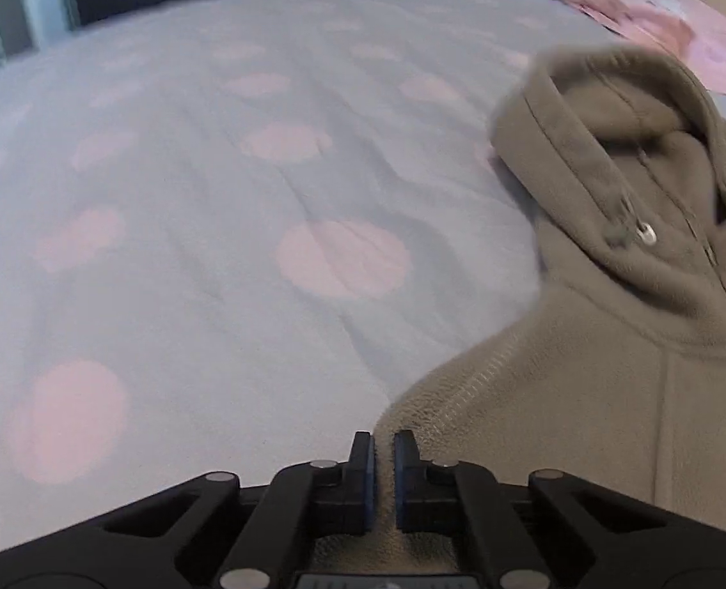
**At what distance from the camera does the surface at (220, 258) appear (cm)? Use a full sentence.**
The z-distance from the camera to the surface at (220, 258) is 28.0cm.

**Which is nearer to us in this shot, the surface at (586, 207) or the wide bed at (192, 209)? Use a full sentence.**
Of the surface at (586, 207) and the wide bed at (192, 209), the lower depth value goes to the surface at (586, 207).

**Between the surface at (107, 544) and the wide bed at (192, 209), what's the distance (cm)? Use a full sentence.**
Measured point to point, the surface at (107, 544) and the wide bed at (192, 209) are 28.3cm apart.

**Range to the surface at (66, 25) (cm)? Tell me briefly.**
The camera is separated from the surface at (66, 25) by 145.9cm.

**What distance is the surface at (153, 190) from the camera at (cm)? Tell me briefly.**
The surface at (153, 190) is at a depth of 33.6cm.

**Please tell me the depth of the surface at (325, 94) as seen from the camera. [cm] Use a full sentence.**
The surface at (325, 94) has a depth from the camera of 44.4cm.

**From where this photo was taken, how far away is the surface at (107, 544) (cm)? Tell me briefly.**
The surface at (107, 544) appears at a camera distance of 6.2cm.

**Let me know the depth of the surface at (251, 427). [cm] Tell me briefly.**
The surface at (251, 427) appears at a camera distance of 20.1cm.

